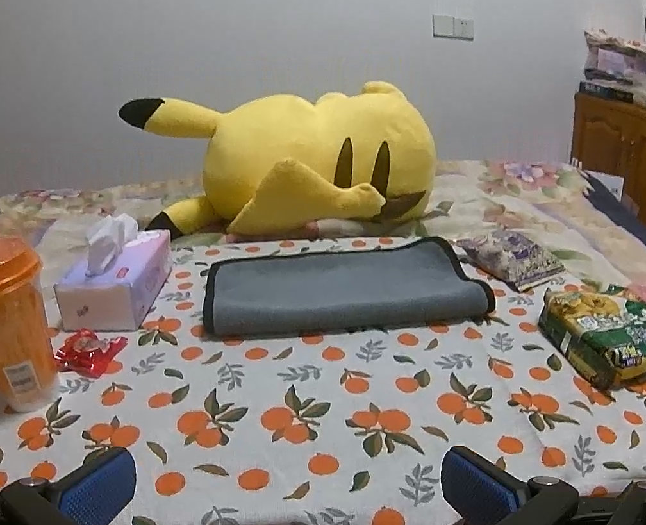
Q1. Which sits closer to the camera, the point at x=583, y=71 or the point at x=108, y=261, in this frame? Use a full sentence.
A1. When the point at x=583, y=71 and the point at x=108, y=261 are compared by distance to the camera, the closer is the point at x=108, y=261.

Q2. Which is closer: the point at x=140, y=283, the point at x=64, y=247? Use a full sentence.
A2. Looking at the point at x=140, y=283 and the point at x=64, y=247, the camera sits closer to the point at x=140, y=283.

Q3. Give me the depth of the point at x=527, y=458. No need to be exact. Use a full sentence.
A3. In this image, the depth of the point at x=527, y=458 is roughly 12 inches.

